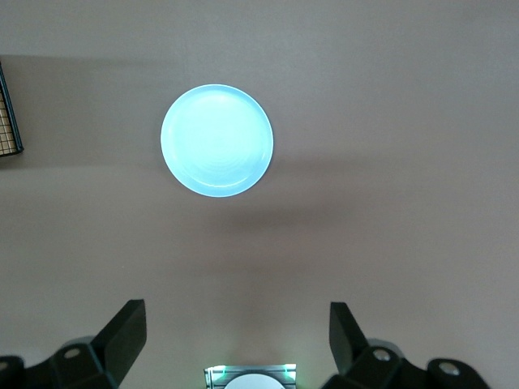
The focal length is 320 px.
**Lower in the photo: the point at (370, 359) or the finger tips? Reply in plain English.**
In the photo, the point at (370, 359) appears lower than the finger tips.

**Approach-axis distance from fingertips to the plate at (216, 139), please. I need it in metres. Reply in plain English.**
Along the gripper's pointing direction, the plate at (216, 139) lies ahead of the fingertips by 0.385 metres.

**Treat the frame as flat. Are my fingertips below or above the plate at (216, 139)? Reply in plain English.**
The fingertips appear below the plate at (216, 139) in the frame.

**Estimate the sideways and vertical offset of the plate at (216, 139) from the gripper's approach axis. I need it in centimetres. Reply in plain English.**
In the gripper's frame, pointing the fingers straight at the plate at (216, 139) calls for a shift of 6.1 centimetres left and 11.1 centimetres up.

